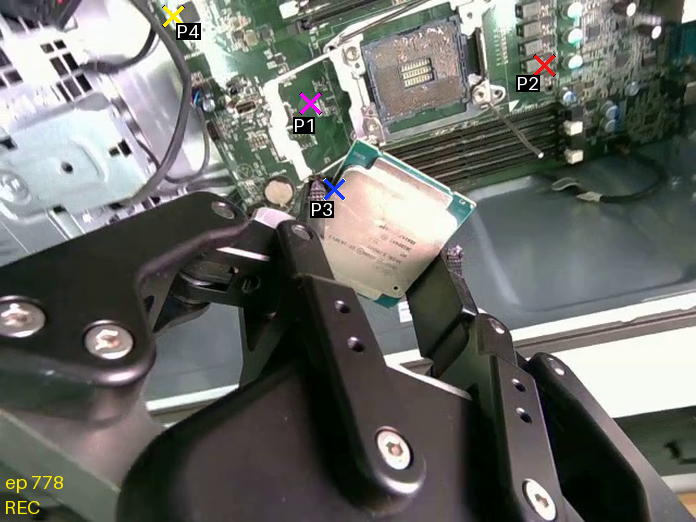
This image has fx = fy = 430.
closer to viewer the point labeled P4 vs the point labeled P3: The point labeled P3
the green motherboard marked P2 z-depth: 263 mm
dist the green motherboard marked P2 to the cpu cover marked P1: 148 mm
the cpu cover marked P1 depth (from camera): 281 mm
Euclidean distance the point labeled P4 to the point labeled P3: 192 mm
